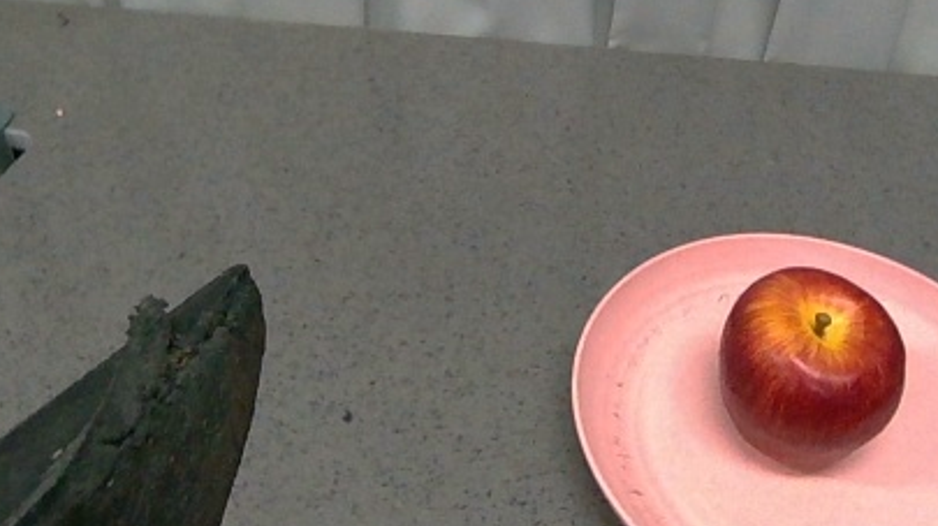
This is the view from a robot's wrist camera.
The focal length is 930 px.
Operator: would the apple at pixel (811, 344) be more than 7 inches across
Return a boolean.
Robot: false
